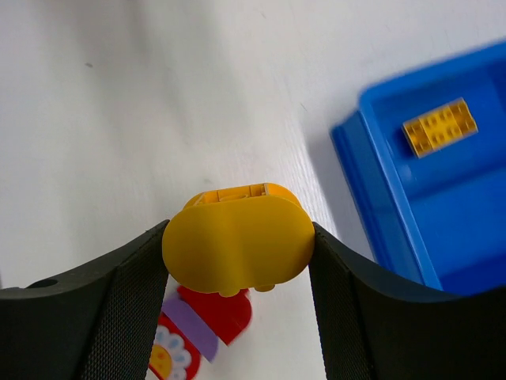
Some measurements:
Q: With the gripper opened to 5 cm, will the yellow lego at (448, 123) fit between the fingers?
A: Yes
Q: Checking: how far is the blue tray from my camera right now? In centimetres, please. Leave out the unit.
A: 29.2
